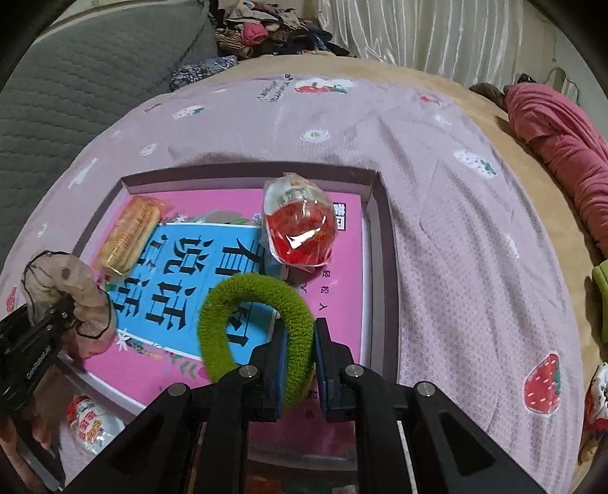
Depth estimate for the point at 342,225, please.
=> 191 millimetres.
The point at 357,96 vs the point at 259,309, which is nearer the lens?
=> The point at 259,309.
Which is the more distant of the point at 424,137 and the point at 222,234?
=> The point at 424,137.
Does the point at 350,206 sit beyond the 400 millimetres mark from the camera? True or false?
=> False.
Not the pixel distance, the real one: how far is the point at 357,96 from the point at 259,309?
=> 446 millimetres.
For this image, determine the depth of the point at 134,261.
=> 178 millimetres.
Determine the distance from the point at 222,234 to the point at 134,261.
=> 92 millimetres.
